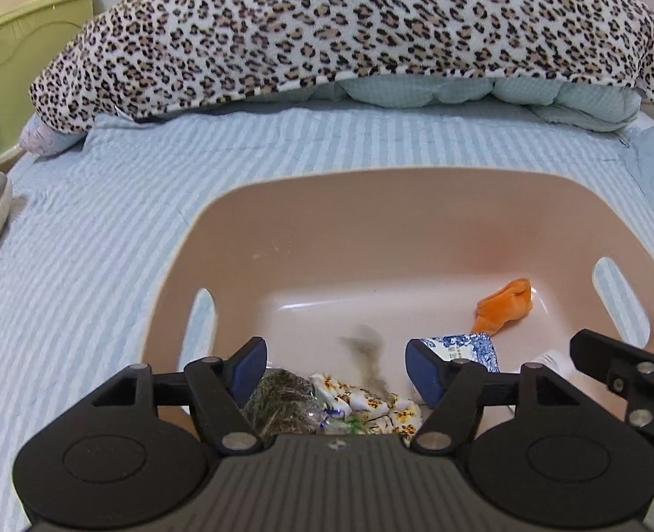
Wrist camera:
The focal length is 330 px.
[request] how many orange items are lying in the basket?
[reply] there's just one.
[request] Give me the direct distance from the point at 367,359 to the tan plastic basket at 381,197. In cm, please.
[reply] Around 12.0 centimetres
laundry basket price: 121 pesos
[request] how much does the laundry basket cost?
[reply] it costs 121 pesos.
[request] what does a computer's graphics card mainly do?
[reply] it handles drawing the images that show up on the screen.
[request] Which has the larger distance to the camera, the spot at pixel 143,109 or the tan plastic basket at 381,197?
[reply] The spot at pixel 143,109
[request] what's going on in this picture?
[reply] a black gripper is reaching over a tan plastic basket with a few small items in it, sitting on a light blue striped bed cover.
